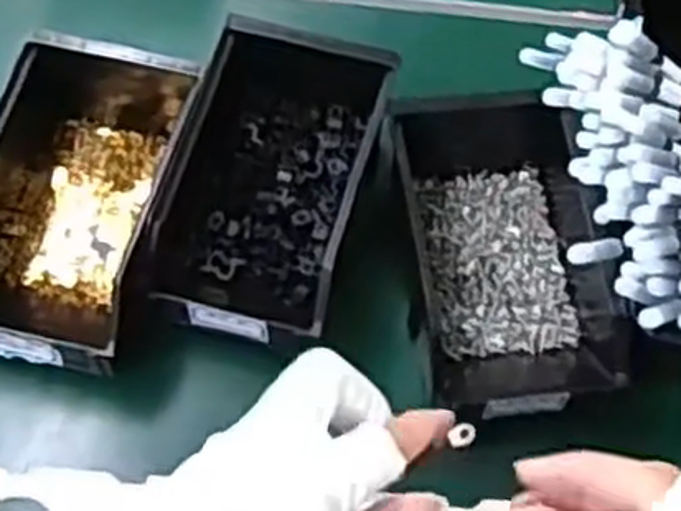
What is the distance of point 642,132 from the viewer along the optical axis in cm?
54.6

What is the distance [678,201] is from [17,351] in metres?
0.34

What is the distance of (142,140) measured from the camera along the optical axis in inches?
26.39

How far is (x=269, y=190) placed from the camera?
64.8 centimetres

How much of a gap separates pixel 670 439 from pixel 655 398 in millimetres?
23

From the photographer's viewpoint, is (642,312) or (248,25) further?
(248,25)

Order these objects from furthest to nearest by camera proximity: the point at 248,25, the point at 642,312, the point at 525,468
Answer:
the point at 248,25, the point at 642,312, the point at 525,468

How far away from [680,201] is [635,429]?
137 millimetres

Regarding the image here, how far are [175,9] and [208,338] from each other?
240 mm

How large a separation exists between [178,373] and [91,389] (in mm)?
49

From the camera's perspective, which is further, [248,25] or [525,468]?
[248,25]

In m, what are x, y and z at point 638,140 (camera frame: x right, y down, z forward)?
(0.148, -0.057, 0.549)

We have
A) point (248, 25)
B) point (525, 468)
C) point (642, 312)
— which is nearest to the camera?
point (525, 468)

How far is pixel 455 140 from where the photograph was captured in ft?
2.20

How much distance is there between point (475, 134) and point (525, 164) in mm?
35

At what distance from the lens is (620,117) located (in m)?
0.55

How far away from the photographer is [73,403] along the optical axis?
61.2 cm

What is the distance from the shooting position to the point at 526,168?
670 millimetres

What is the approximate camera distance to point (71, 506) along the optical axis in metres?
0.42

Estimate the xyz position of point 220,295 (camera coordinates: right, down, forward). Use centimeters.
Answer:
(-6.6, 2.2, 61.8)

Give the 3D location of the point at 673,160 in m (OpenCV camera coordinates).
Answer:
(0.168, -0.048, 0.560)

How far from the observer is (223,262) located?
61.8 centimetres

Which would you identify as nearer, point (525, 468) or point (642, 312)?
point (525, 468)
